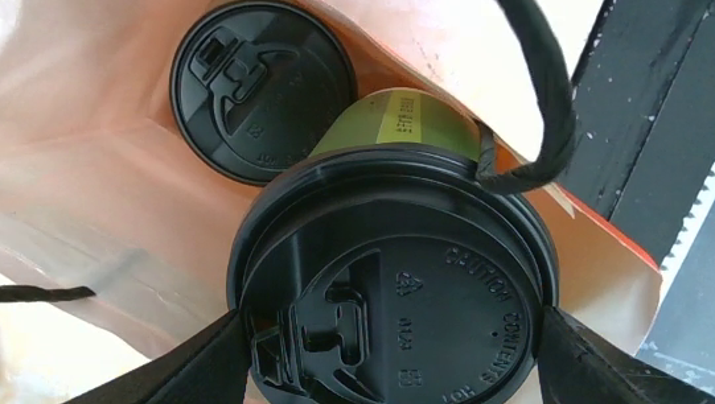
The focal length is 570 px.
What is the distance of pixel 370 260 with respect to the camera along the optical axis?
0.135 metres

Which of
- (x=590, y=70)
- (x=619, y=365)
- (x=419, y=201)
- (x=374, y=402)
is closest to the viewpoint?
(x=619, y=365)

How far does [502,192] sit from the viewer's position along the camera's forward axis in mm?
129

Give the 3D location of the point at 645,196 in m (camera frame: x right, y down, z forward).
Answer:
(0.211, -0.005, 0.405)

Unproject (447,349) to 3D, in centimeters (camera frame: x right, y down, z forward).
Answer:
(2.3, 3.7, 14.2)

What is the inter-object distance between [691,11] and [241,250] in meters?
0.376

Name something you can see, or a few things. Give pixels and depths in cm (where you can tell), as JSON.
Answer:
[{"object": "takeout coffee", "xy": [397, 296], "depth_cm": 13.8}, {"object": "open orange bag", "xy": [90, 169]}, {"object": "olive-tan cup wall", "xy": [397, 123], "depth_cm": 16.7}]

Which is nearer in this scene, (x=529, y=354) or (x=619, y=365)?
(x=619, y=365)

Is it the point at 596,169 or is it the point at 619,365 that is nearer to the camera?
the point at 619,365

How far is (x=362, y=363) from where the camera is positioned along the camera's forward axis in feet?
0.476

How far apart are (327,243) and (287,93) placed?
16.7cm

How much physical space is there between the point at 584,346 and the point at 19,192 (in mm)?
186

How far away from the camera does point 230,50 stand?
277 mm

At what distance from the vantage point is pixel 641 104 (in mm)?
394

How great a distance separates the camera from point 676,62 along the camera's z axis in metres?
0.387

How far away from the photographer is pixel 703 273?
41.2cm

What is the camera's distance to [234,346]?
12.7cm

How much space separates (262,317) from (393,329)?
3.3cm
